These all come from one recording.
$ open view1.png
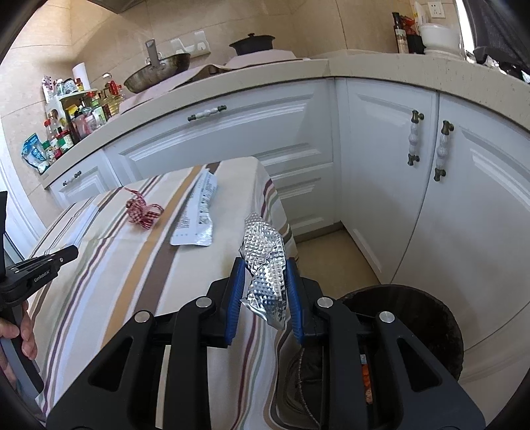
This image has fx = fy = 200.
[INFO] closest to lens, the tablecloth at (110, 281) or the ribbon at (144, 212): the tablecloth
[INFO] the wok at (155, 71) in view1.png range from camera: 54.5 centimeters
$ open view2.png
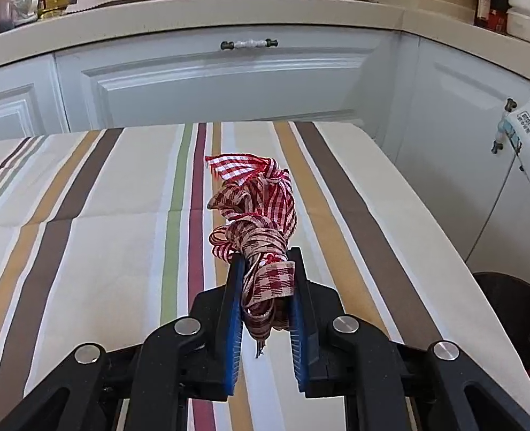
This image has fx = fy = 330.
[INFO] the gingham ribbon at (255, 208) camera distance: 12.3 centimeters
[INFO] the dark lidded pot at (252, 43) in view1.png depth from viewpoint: 61.5 centimeters
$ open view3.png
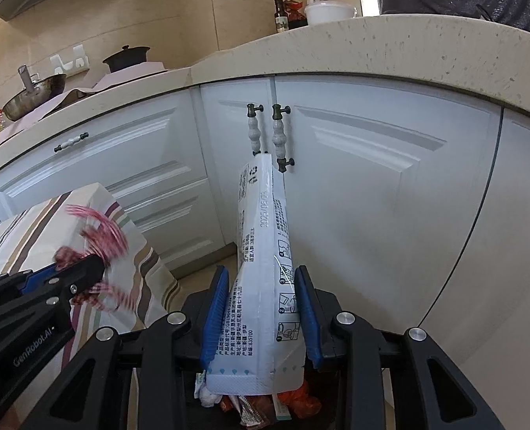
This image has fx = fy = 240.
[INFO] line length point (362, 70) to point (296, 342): 23.7 centimeters
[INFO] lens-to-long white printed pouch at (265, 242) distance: 11.1 centimeters
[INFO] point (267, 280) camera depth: 10.1 centimeters
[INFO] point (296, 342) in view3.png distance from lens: 9.4 centimeters
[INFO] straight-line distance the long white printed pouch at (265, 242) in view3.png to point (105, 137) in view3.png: 68.9 centimeters
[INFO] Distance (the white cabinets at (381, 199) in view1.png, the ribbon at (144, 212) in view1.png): 58.0 centimeters
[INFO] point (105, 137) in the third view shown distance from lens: 56.6 centimeters
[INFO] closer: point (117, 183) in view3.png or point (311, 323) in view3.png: point (311, 323) in view3.png
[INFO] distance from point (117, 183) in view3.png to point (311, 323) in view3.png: 75.3 centimeters
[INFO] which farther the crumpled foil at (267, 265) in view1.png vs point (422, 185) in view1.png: point (422, 185) in view1.png
